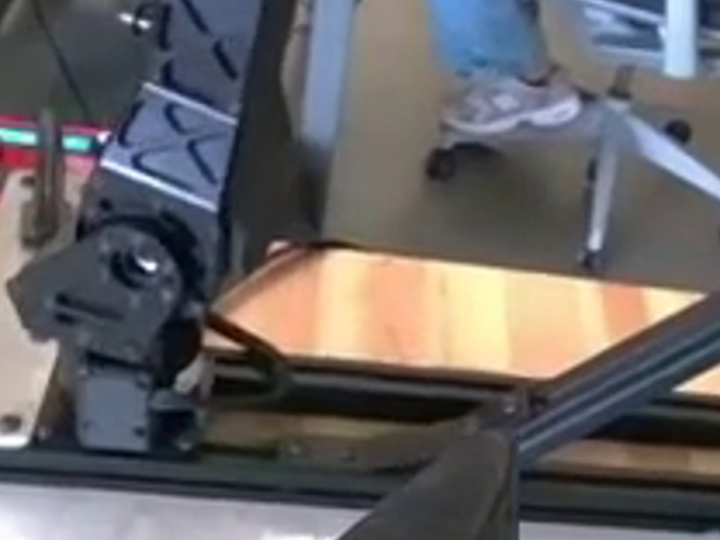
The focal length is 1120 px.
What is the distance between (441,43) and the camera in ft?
6.670

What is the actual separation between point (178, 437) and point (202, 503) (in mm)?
30

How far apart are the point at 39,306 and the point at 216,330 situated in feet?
0.254

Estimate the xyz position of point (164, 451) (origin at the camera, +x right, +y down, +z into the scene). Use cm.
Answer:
(-7.8, 7.5, 47.9)

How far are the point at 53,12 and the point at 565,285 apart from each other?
1.748 metres

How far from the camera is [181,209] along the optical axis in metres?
0.405

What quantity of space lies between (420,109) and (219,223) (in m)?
2.068

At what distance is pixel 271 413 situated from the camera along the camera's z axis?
20.42 inches

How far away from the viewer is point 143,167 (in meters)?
0.401

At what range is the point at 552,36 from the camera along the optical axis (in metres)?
2.096

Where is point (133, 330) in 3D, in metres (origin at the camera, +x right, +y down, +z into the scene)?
(-0.081, 0.022, 0.431)

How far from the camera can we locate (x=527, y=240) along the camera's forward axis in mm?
2113

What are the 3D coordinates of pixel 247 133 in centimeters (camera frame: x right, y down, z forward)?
(-3.6, -4.6, 39.1)

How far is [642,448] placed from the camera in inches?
20.71

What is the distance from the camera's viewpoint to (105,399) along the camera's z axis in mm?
459

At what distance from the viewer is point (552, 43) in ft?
6.883

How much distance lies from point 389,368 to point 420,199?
1655 mm

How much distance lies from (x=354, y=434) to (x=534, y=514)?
3.49 inches
